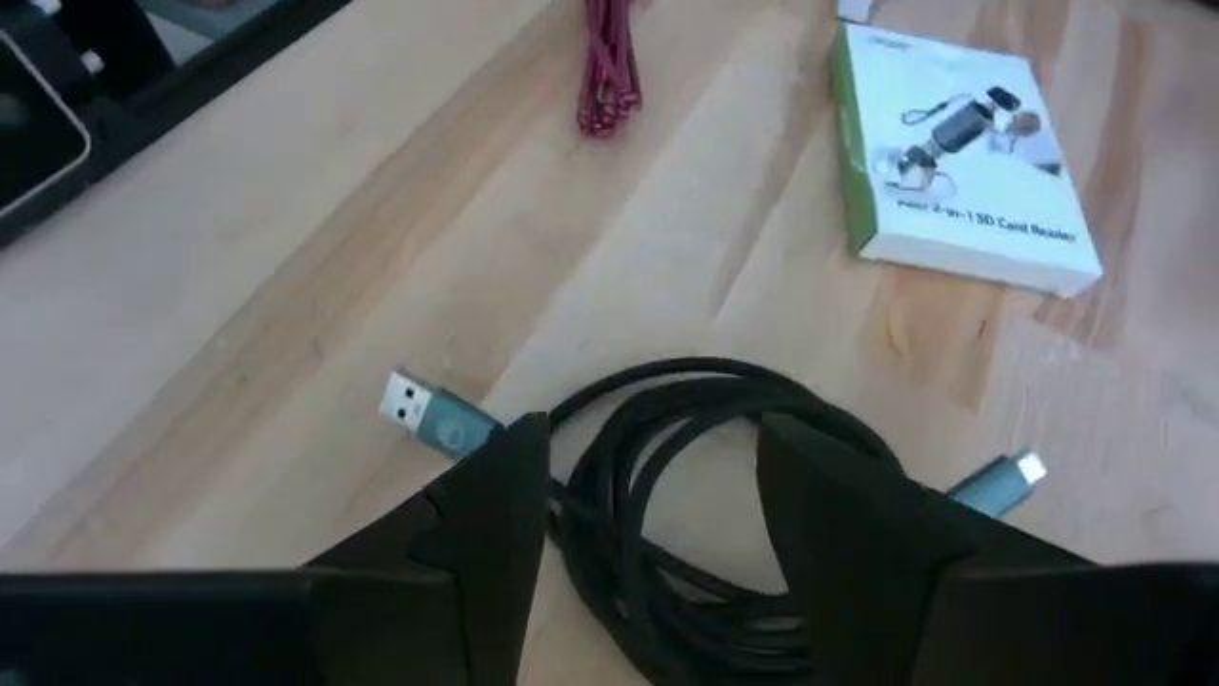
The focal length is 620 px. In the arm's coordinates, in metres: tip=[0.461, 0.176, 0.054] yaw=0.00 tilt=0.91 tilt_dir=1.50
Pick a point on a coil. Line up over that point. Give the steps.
Coil: pixel (688, 475)
Spot straight below the gripper: (632, 519)
Error right in the picture ≈ 0.018 m
Error up in the picture ≈ 0.016 m
Picture right, in the arm's axes = (cos(yaw), sin(yaw)) = (cos(0.00), sin(0.00)) = (1.000, 0.000)
Picture up, in the arm's axes = (-sin(yaw), cos(yaw)) = (0.000, 1.000)
Move = error right × picture right + error up × picture up = 0.018 × (1.000, 0.000) + 0.016 × (0.000, 1.000) = (0.018, 0.016) m
New position = tip + move = (0.461, 0.176) + (0.018, 0.016) = (0.479, 0.192) m
Length of the move = √(0.018² + 0.016²) = 0.024 m
Lined up already (within 0.02 m)? 0.024 ≥ 0.02, so no
